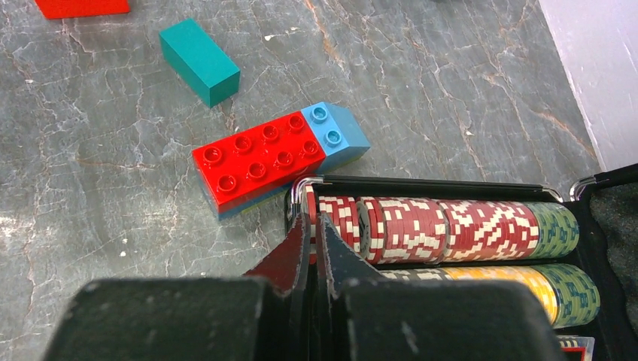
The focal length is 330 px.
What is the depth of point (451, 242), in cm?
18.8
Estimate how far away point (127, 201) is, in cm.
18.9
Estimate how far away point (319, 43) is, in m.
0.268
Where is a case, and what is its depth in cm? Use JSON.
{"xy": [608, 329], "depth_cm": 20.6}
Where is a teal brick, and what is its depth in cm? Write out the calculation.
Position in the image: (205, 67)
Edge pixels: (182, 77), (216, 45)
Apparent span = √((216 − 182)² + (77 − 45)²) = 47 px
Real span ≈ 3.1 cm
Distance = focal length × real span / apparent span = 330 × 3.1 / 47 = 21.8 cm
